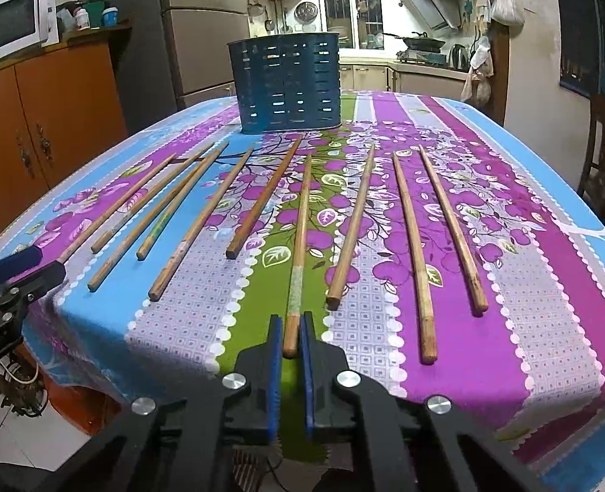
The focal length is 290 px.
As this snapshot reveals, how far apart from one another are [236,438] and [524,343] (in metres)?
0.137

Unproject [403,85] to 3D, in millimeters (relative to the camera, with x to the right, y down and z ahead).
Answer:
(599, -946, 1461)

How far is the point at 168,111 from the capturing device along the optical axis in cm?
93.1

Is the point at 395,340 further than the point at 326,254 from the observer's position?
No

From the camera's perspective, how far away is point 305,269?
0.164 metres

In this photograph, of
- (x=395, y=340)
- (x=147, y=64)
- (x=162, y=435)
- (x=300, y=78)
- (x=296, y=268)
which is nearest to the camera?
(x=162, y=435)

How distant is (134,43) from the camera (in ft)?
2.544

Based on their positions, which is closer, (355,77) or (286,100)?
(286,100)

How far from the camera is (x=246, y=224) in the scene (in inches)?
7.66

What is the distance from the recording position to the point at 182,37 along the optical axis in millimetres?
776

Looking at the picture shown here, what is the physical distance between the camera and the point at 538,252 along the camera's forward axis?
0.160 metres

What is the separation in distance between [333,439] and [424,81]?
1.828 m

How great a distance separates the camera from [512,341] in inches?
4.38

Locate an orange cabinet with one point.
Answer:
(38,131)

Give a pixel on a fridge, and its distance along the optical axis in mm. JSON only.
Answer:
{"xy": [195, 22], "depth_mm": 799}

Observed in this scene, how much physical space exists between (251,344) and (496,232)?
0.601 feet

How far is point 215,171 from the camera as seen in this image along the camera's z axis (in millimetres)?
293

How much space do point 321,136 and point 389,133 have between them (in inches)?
3.80

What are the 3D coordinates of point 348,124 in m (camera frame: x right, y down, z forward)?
(0.069, -0.183, 0.408)
